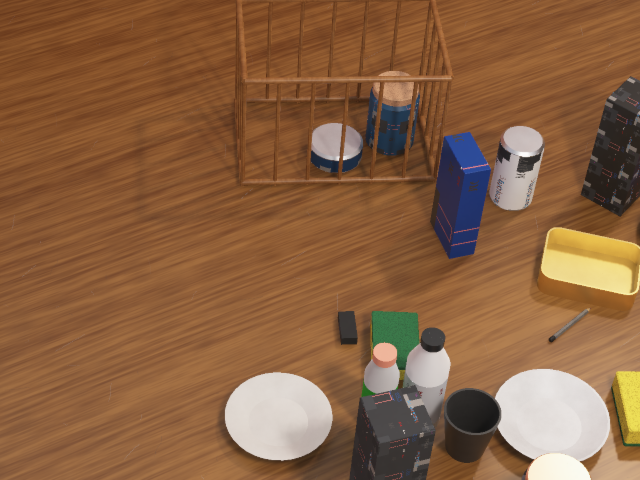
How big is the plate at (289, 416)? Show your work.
True size: about 13.8 cm
Opposite edges: (225, 416), (331, 416)
Apparent size = 331 - 225 = 106 px
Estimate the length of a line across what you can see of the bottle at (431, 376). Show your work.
True size: about 5.3 cm
Opposite edges: (405, 371), (446, 380)
Apparent size = sqrt((446 - 405)^2 + (380 - 371)^2) = 42 px
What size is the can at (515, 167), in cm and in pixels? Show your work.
True size: about 13.1 cm
Opposite edges: (507, 209), (525, 126)
Apparent size = sqrt((525 - 507)^2 + (209 - 126)^2) = 85 px
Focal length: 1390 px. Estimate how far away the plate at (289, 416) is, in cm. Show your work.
Distance = focal length * true size / apparent size = 1390 * 13.8 / 106 = 181.0 cm
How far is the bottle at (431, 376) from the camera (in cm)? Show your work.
Distance = focal length * true size / apparent size = 1390 * 5.3 / 42 = 175.4 cm
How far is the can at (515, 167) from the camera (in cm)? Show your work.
Distance = focal length * true size / apparent size = 1390 * 13.1 / 85 = 214.2 cm
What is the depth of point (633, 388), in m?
1.858
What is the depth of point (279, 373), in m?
1.865
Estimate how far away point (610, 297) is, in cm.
198.5
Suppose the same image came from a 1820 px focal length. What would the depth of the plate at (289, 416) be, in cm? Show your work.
Distance = focal length * true size / apparent size = 1820 * 13.8 / 106 = 236.9 cm
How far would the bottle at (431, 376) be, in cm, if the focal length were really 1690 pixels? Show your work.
Distance = focal length * true size / apparent size = 1690 * 5.3 / 42 = 213.3 cm
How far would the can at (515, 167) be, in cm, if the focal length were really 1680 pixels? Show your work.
Distance = focal length * true size / apparent size = 1680 * 13.1 / 85 = 258.9 cm
